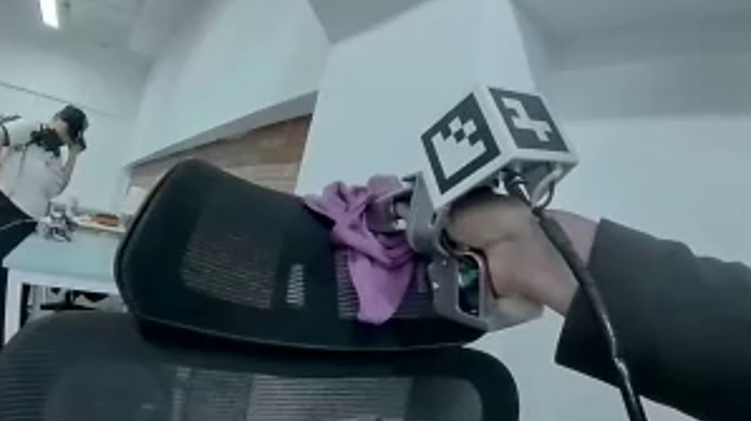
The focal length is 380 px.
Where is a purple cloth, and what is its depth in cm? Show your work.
Pixel: (381, 258)
Opposite edges: (350, 184), (403, 298)
Size in pixels = √((403 - 350)² + (298 - 184)²) = 126 px
Real size ≈ 12.6 cm
Distance from the camera = focal length · real size / size in pixels = 380 · 12.6 / 126 = 38.0 cm
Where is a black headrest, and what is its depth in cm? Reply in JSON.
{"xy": [223, 258], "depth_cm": 30.4}
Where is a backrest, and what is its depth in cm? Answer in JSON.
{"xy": [89, 402], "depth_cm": 24.8}
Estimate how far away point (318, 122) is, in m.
0.77
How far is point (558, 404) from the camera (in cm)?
48.6
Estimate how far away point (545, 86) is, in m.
0.58
